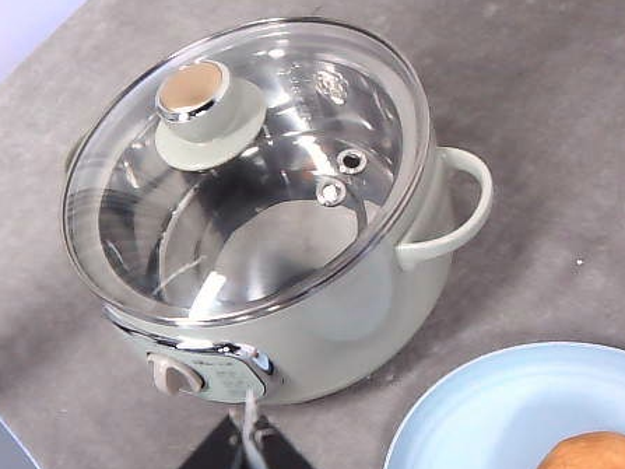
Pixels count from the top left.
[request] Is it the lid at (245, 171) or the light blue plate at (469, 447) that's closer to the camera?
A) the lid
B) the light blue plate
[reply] B
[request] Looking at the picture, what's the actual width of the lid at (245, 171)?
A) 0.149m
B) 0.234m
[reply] B
